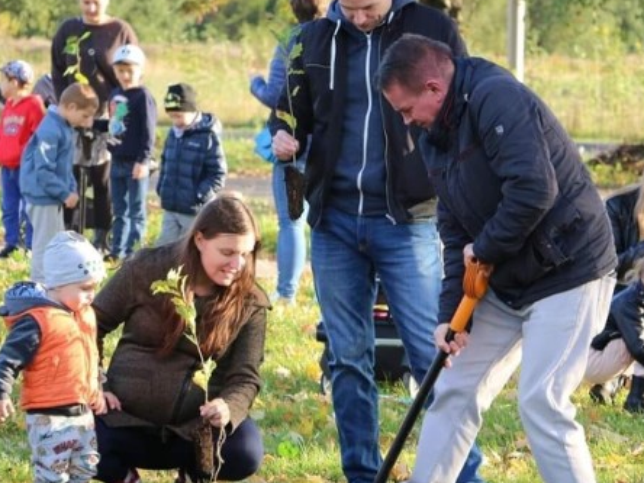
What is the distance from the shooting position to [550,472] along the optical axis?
1151 centimetres

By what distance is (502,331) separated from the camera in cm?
1202

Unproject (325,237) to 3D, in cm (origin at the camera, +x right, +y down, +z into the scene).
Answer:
(1, -2, 1345)

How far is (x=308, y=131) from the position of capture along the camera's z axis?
45.0ft

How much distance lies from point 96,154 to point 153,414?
14471 mm

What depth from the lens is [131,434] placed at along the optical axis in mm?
12824

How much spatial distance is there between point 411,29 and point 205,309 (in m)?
1.40

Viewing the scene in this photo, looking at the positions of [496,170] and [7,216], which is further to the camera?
[7,216]

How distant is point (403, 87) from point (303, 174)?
7.33 ft

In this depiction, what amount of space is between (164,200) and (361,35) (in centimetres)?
1070

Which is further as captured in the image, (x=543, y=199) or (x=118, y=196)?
(x=118, y=196)

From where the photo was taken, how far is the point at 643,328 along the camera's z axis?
17994 mm

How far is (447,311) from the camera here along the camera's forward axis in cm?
1214

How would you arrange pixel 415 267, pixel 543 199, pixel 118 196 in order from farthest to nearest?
pixel 118 196, pixel 415 267, pixel 543 199

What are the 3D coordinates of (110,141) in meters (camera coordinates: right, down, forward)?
(-1.71, -0.81, 26.88)

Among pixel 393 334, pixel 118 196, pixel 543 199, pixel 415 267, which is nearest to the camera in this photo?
pixel 543 199

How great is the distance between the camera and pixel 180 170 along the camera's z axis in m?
23.8

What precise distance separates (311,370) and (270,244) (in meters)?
12.8

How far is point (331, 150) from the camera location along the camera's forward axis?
13.2 m

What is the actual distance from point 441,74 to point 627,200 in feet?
25.7

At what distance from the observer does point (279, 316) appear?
75.0 ft

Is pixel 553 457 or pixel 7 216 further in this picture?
pixel 7 216

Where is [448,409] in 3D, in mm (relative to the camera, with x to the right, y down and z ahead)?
(464, 615, 12147)
